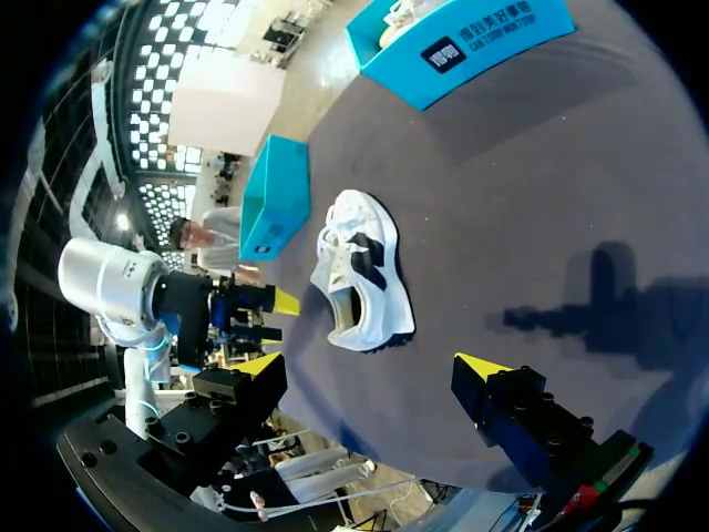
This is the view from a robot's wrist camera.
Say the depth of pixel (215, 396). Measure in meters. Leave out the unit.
0.061
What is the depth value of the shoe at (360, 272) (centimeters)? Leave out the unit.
32.9
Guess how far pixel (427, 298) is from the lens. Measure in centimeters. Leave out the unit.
33.5
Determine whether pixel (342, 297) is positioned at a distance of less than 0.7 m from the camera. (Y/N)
Y.
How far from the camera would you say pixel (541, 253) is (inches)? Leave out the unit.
8.3
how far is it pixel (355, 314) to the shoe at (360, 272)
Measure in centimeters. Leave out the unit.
7.1
